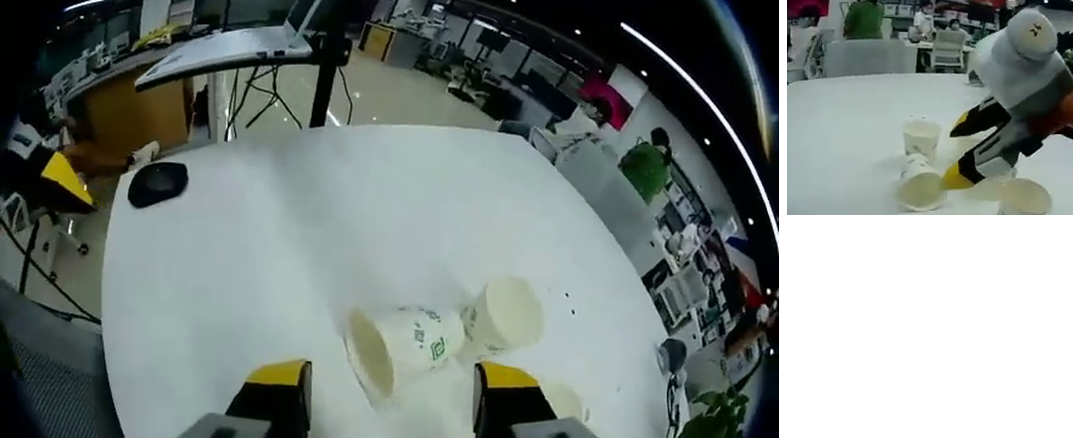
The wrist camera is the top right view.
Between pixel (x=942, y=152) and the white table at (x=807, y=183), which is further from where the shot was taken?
pixel (x=942, y=152)

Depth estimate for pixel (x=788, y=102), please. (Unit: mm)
about 778 millimetres

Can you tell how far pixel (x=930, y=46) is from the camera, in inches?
about 111.9 inches

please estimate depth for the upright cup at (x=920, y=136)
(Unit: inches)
about 15.9 inches

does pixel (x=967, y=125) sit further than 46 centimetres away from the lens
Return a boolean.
false

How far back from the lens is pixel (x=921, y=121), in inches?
about 18.1 inches

